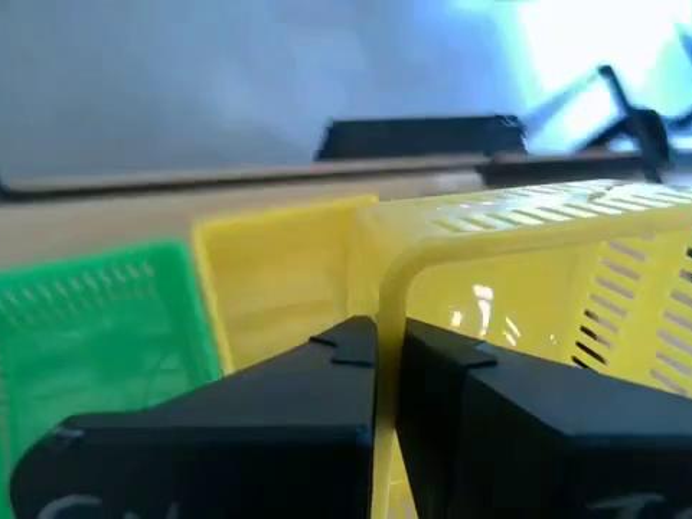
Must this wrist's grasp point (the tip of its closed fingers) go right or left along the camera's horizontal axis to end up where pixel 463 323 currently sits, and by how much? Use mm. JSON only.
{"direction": "right", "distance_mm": 35}

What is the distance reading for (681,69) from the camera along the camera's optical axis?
2.190 m

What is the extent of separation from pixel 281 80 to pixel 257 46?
0.132 metres

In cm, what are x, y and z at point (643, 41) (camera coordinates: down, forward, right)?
(-100.4, 215.6, 136.6)

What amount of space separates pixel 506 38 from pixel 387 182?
176.1cm

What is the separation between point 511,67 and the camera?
179.0 cm

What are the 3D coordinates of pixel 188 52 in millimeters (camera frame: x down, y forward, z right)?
(-601, 1342, -460)

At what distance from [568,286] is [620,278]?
0.057 ft

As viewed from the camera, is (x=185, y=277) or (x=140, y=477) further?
(x=185, y=277)

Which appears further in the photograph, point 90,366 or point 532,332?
point 90,366

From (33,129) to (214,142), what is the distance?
0.435 metres

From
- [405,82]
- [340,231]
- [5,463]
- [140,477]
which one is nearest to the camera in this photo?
[140,477]

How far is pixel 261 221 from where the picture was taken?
0.260 metres

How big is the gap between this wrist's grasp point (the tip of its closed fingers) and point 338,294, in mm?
210

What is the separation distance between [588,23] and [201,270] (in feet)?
7.832

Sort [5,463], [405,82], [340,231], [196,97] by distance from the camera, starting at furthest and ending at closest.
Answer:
[405,82], [196,97], [340,231], [5,463]

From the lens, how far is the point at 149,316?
0.283m

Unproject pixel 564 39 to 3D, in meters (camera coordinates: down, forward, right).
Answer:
(-0.919, 1.959, 0.911)

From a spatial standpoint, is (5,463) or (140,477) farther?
(5,463)

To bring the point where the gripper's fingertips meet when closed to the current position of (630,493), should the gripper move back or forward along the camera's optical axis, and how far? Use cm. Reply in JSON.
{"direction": "back", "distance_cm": 7.3}

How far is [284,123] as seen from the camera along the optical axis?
137.5 centimetres

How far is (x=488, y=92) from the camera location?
5.579 ft

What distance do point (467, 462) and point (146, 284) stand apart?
25.3 centimetres

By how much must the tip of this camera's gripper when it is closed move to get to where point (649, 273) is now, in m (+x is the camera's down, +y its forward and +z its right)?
(-0.015, 0.045, 0.092)

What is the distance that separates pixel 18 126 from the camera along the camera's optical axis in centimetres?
112.0

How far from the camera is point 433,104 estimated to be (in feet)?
5.230

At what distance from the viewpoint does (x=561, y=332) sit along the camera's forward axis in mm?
180
